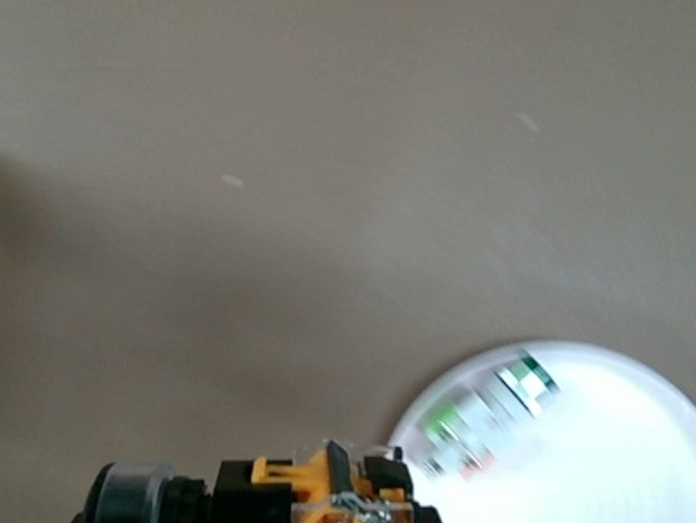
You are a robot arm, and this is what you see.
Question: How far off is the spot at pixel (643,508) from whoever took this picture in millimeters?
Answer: 366 millimeters from the camera.

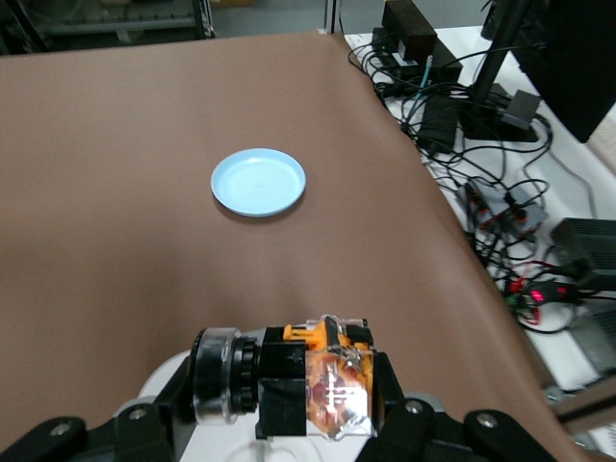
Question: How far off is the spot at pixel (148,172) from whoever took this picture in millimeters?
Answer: 772 millimeters from the camera.

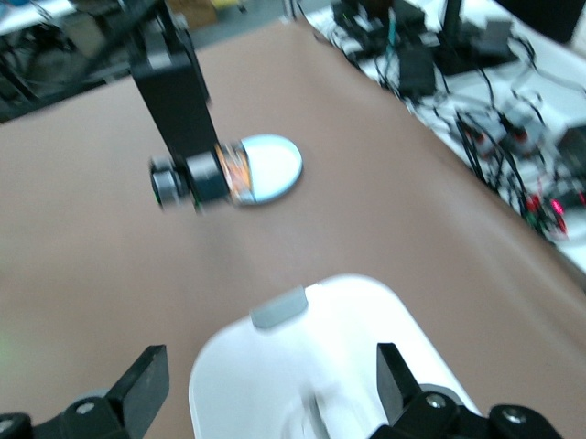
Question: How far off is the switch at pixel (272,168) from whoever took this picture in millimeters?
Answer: 745 millimeters from the camera.

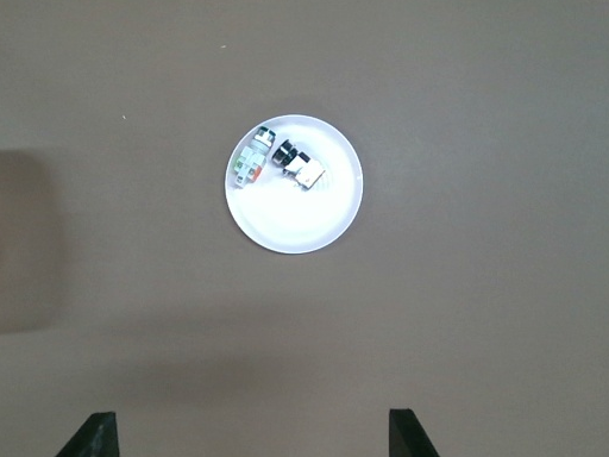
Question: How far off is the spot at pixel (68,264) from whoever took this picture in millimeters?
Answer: 632 millimeters from the camera.

